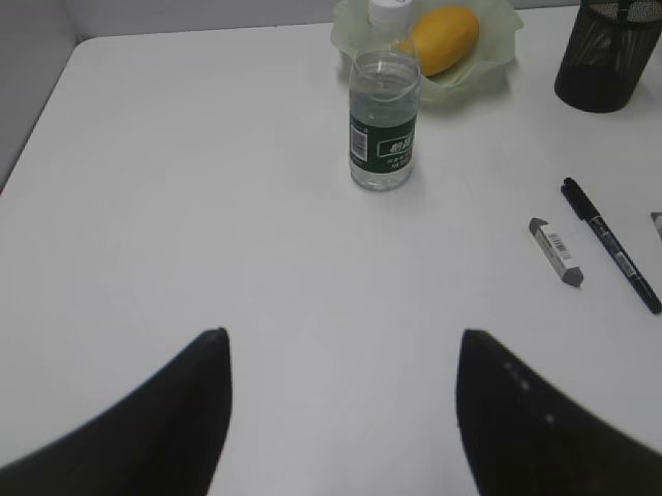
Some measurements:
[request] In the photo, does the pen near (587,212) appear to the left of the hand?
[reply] no
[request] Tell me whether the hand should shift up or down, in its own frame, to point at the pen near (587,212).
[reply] down
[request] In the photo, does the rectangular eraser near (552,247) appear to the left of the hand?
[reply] no
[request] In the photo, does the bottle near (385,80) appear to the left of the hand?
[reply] no
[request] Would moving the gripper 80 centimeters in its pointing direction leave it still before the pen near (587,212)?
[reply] no
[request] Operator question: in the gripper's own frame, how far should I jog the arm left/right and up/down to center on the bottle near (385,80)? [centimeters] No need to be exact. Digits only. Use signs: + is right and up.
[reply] [4, 4]
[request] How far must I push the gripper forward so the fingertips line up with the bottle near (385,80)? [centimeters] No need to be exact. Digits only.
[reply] 31
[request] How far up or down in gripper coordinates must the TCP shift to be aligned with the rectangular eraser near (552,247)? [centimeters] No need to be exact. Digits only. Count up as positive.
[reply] -8
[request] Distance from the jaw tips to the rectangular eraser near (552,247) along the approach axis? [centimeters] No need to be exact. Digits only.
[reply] 28
